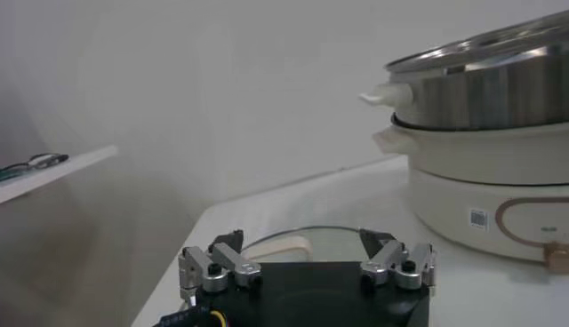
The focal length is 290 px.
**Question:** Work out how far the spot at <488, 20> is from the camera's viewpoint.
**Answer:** About 59.0 centimetres from the camera.

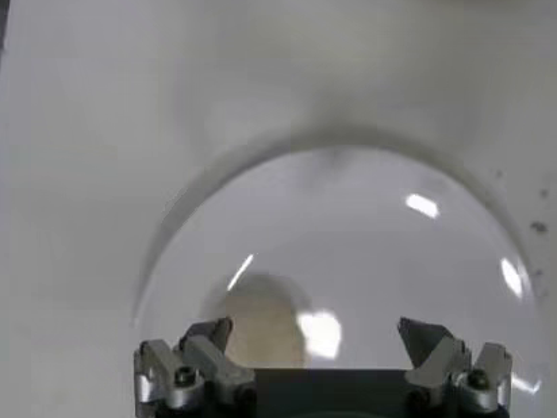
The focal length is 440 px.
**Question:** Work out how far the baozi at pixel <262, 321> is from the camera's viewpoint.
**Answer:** About 33.5 centimetres from the camera.

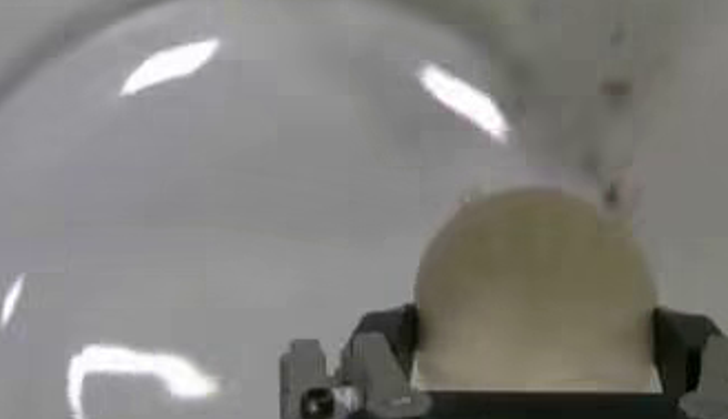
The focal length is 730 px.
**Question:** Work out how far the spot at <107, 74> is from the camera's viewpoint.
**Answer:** About 34.7 centimetres from the camera.

